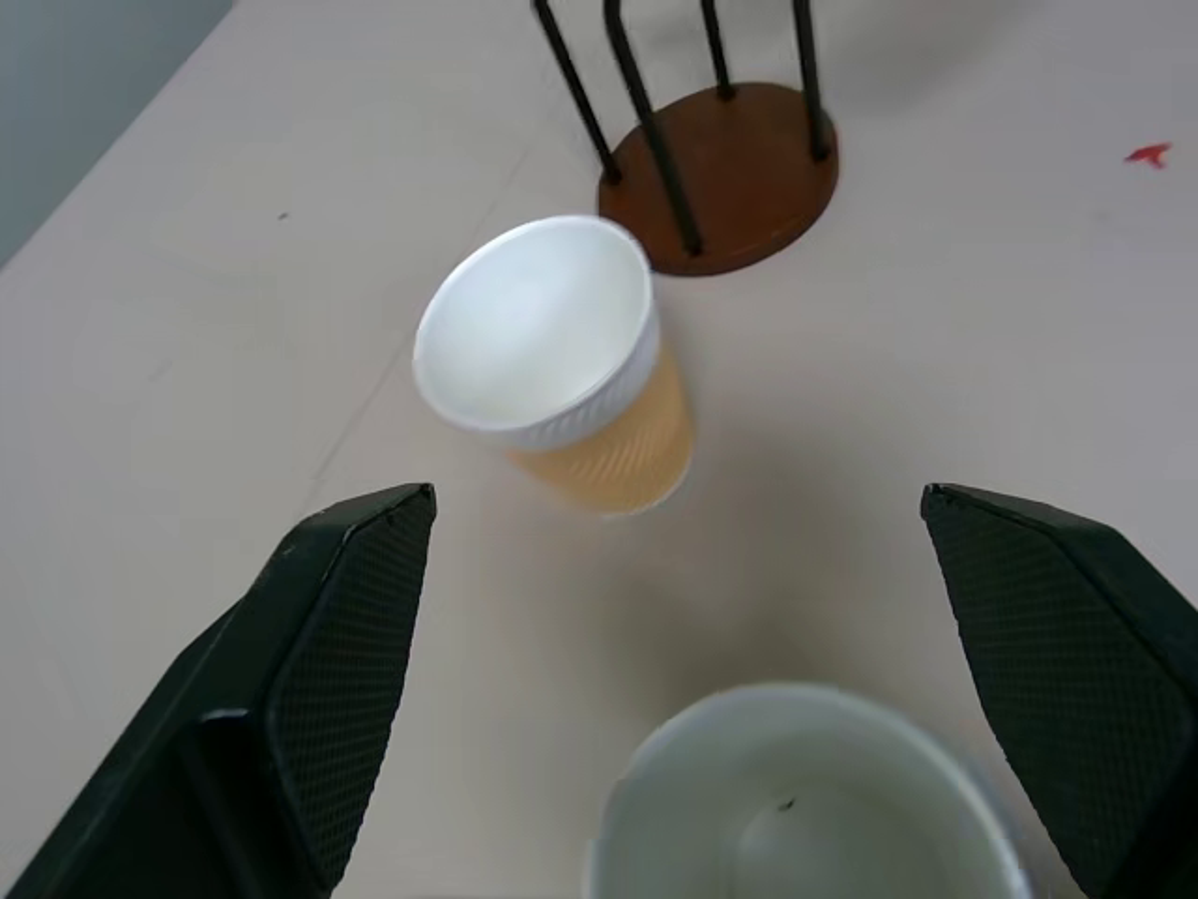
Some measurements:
the cup near <543, 354> grasp width (mm):
69
